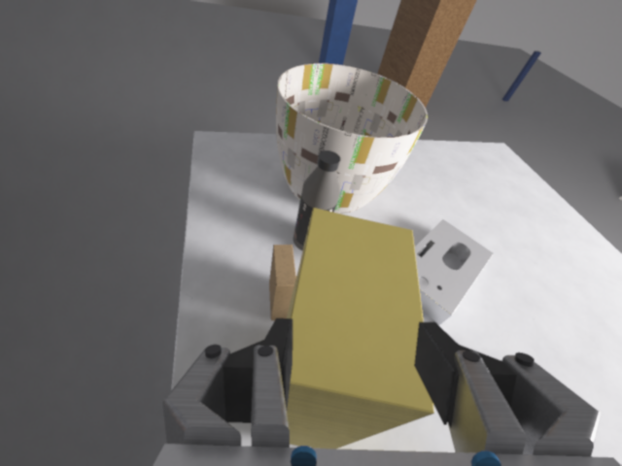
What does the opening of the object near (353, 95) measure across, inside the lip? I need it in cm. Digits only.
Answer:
25.1
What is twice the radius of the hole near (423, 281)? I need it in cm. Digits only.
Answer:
1.7
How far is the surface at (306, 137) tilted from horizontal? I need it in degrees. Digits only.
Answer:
89
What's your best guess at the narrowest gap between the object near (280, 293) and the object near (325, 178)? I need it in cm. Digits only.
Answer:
7.0
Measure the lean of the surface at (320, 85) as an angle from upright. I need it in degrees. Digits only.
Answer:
2
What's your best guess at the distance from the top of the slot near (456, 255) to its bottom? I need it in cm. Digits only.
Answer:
3.2
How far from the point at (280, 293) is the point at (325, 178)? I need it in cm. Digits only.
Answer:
16.5
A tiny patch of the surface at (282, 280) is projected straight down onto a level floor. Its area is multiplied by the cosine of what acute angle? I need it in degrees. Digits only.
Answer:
1
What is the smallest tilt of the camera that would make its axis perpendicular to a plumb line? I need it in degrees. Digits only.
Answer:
48
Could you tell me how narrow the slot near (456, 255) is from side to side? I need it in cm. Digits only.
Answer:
3.4
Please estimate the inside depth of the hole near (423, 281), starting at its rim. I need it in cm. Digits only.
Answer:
0.3
